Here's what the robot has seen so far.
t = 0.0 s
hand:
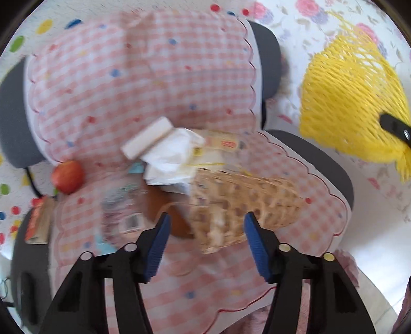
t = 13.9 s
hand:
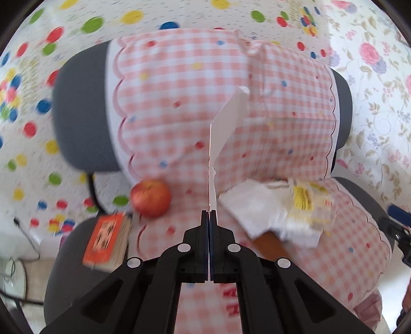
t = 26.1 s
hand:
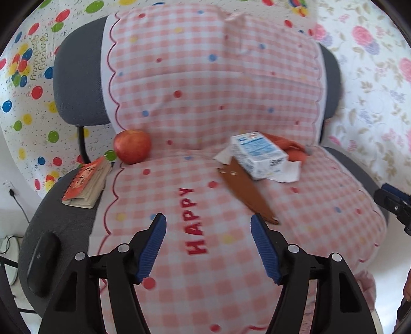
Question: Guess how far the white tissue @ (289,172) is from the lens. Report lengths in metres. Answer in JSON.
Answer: {"answer_m": 0.263}

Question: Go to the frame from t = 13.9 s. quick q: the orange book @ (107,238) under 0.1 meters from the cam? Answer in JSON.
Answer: {"answer": false}

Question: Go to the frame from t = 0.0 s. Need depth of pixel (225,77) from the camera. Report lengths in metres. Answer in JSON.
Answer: {"answer_m": 0.350}

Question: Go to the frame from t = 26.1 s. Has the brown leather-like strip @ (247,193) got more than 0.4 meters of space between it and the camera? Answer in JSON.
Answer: {"answer": false}

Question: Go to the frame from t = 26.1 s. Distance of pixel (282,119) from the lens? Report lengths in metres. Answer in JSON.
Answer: {"answer_m": 0.383}

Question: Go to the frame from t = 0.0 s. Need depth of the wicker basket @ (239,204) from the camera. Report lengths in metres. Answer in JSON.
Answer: {"answer_m": 0.145}

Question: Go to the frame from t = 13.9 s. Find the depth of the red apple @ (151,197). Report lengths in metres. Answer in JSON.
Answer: {"answer_m": 0.273}

